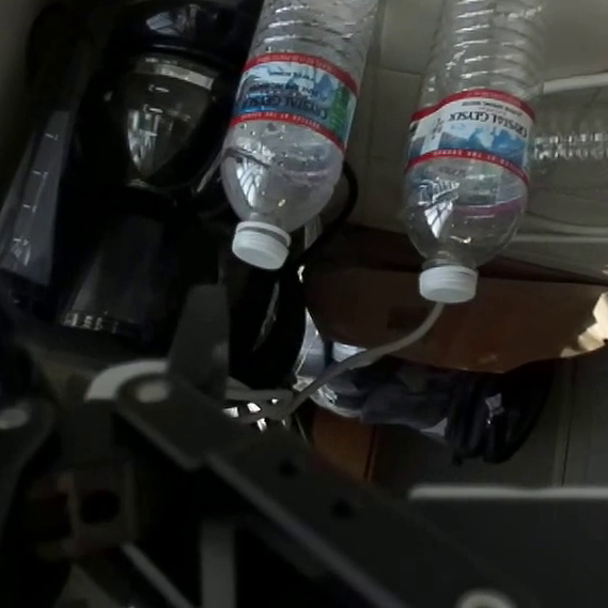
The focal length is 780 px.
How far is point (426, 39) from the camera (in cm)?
51.6
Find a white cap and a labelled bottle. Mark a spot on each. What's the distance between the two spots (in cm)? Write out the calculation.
White cap: at (259, 240), depth: about 39.2 cm
Labelled bottle: at (315, 29), depth: about 41.3 cm
Gap across the image: about 11.5 cm
Depth gap = 41.3 - 39.2 = 2.1 cm
Straight-line distance = sqrt(gap across the image^2 + depth gap^2) = sqrt(11.5^2 + 2.1^2) = 11.7 cm
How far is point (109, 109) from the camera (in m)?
0.502
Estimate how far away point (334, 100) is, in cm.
40.6
